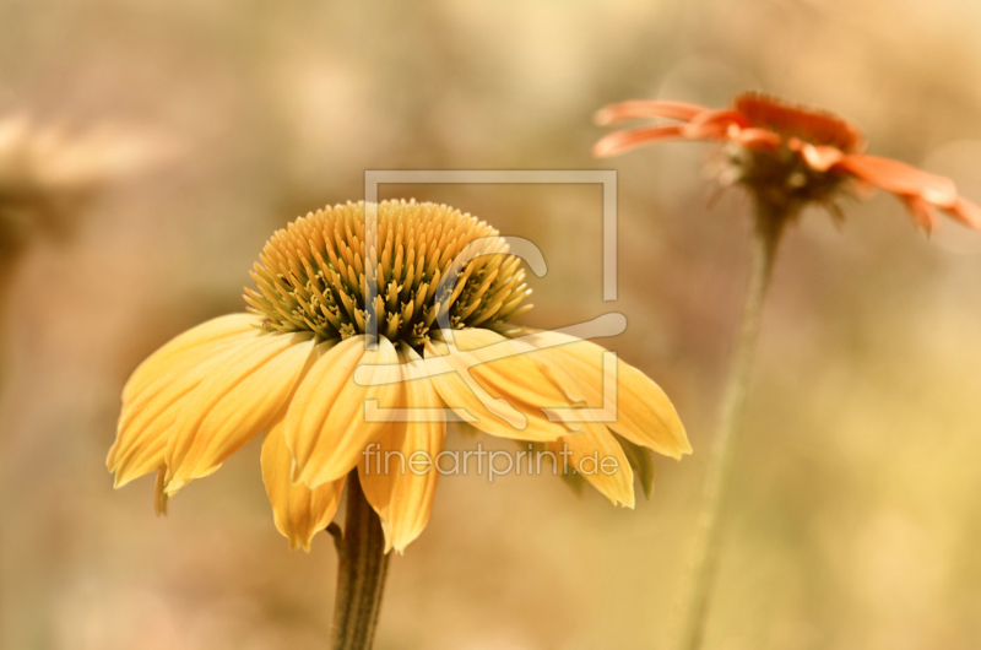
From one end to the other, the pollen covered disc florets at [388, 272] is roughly 3.8 cm.
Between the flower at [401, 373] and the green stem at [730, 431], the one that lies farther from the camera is the green stem.
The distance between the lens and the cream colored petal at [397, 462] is 9.4 cm.
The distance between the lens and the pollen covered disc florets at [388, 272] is 11.0 cm.
